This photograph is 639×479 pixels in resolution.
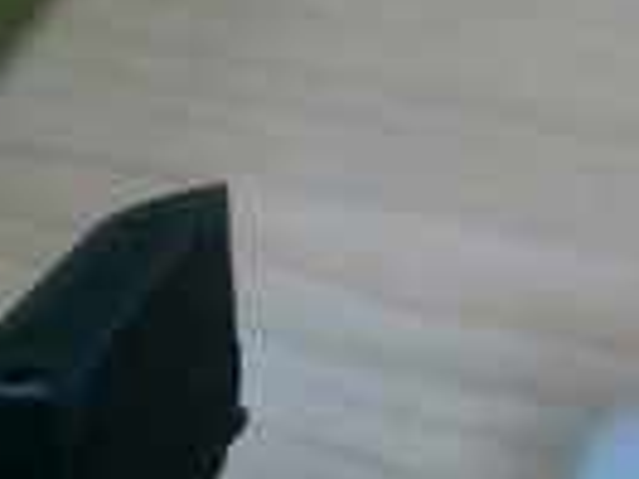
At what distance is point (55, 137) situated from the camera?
21.1cm

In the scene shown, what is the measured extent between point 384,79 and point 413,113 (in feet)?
0.04

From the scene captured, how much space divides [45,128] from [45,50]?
0.02 metres

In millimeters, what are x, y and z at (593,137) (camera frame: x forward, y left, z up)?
(196, -53, 19)

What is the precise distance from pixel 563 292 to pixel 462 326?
0.74 inches

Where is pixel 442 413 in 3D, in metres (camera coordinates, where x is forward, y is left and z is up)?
(0.168, -0.020, -0.028)

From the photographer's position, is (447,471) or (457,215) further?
(457,215)

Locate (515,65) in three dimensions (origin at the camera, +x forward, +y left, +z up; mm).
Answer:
(208, -40, 35)

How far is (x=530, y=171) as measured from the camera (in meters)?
0.19

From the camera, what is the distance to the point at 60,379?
0.235 feet

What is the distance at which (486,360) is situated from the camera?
0.564ft

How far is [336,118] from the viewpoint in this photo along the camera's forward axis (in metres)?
0.21

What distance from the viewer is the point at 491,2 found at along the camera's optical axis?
0.22 m

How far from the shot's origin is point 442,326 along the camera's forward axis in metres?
0.18

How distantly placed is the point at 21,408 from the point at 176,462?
0.073 feet

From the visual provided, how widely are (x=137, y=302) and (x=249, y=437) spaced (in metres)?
0.09

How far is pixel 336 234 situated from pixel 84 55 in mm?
71

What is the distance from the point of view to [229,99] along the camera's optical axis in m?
0.21

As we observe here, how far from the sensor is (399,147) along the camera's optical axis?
200 millimetres
